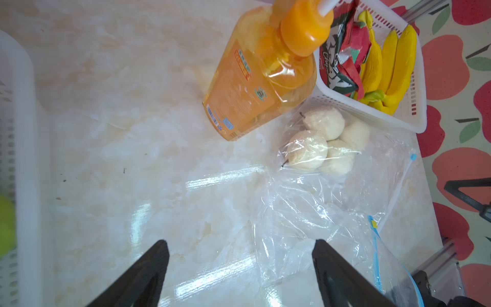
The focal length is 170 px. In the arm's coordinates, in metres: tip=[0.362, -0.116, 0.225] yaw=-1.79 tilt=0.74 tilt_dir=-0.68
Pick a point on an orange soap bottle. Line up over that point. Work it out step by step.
Orange soap bottle: pixel (263, 81)
Going straight down, the gripper lands at: (195, 204)
Gap right in the picture ≈ 0.033 m
Gap up in the picture ≈ 0.117 m
Picture right, in the arm's axes = (cos(yaw), sin(yaw)) = (cos(-1.79), sin(-1.79)) = (-0.217, -0.976)
Picture up, in the arm's axes = (-sin(yaw), cos(yaw)) = (0.976, -0.217)
Move = gap right × picture right + gap up × picture up = 0.033 × (-0.217, -0.976) + 0.117 × (0.976, -0.217) = (0.107, -0.058) m
New position = tip + move = (0.362, -0.116) + (0.107, -0.058) = (0.469, -0.174) m
Length of the move = √(0.107² + (-0.058)²) = 0.122 m
Lined up before the move (within 0.02 m)? 0.122 ≥ 0.02, so no
